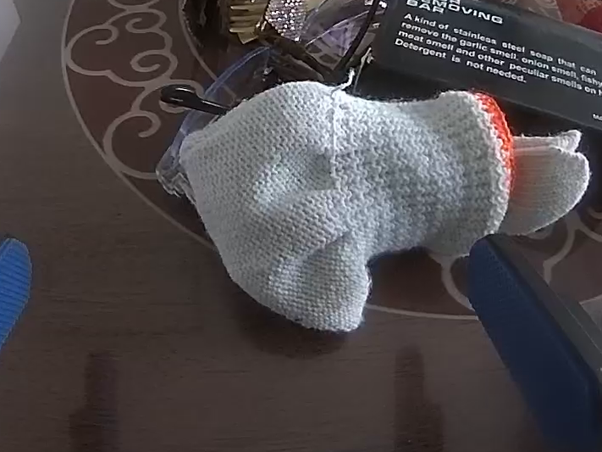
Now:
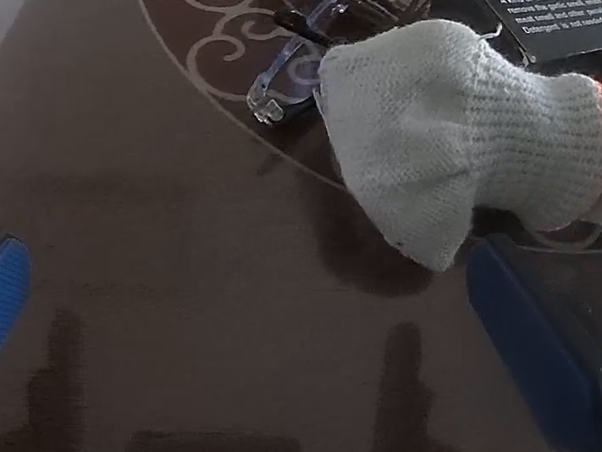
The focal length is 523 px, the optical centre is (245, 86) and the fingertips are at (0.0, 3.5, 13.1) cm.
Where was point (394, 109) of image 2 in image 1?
[253, 194]
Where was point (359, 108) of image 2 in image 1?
[220, 199]
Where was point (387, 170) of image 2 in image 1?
[261, 256]
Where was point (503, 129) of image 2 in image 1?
[377, 181]
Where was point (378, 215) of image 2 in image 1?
[267, 299]
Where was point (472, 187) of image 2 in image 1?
[359, 247]
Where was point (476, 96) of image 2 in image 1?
[339, 155]
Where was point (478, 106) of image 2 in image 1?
[344, 165]
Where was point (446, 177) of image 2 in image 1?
[326, 247]
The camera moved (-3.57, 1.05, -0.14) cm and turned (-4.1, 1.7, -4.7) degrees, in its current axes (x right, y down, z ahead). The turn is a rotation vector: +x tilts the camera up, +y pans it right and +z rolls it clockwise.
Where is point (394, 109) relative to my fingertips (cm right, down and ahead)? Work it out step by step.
Same point in image 1: (253, 194)
Lens distortion: small
Corrected for the turn = (253, 194) rotated by (4.1, -1.7, 4.7) degrees = (230, 155)
Disparity in x = 230 - 394 = -164 px
Pixels from centre = 230 - 245 = -15 px
Depth = (focal length * move right - pixels from centre * move ahead) / disparity = (523 * (-3.57) - (-15) * (-0.14)) / (-164) = (-1867.11 - 2.1) / (-164) = -1869.21 / (-164) = 11.4 cm
Right of the camera = (x - centre x) * depth / focal length = (394 - 245) * 11.4 / 523 = 3.2 cm
Down from the camera = (y - centre y) * depth / focal length = (109 - 86) * 11.4 / 523 = 0.5 cm
Offset = (right, down, depth) - fingertips = (3.2, 0.5, 11.4) - (0.0, 3.5, 13.1) = (3.2, -3.0, -1.7) cm
Is that point where the fingertips would close? no
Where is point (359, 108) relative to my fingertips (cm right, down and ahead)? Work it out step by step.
Same point in image 1: (220, 199)
Lens distortion: small
Corrected for the turn = (220, 199) rotated by (4.1, -1.7, 4.7) degrees = (197, 158)
Disparity in x = 197 - 359 = -162 px
Pixels from centre = 197 - 245 = -48 px
Depth = (focal length * move right - pixels from centre * move ahead) / disparity = (523 * (-3.57) - (-48) * (-0.14)) / (-162) = (-1867.11 - 6.72) / (-162) = -1873.83 / (-162) = 11.6 cm
Right of the camera = (x - centre x) * depth / focal length = (359 - 245) * 11.6 / 523 = 2.5 cm
Down from the camera = (y - centre y) * depth / focal length = (108 - 86) * 11.6 / 523 = 0.5 cm
Offset = (right, down, depth) - fingertips = (2.5, 0.5, 11.6) - (0.0, 3.5, 13.1) = (2.5, -3.0, -1.5) cm
Is that point where the fingertips would close? no
